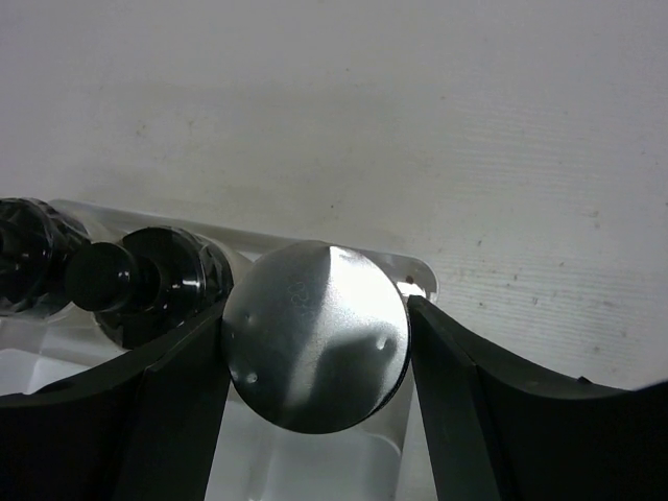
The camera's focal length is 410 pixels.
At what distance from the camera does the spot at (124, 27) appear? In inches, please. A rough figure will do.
14 inches

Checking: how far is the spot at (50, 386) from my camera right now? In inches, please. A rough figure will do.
3 inches

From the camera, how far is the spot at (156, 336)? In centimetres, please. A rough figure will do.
17 centimetres

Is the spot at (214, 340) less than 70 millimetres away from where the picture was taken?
no

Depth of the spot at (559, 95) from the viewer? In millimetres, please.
288 millimetres

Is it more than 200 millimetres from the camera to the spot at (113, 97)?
yes

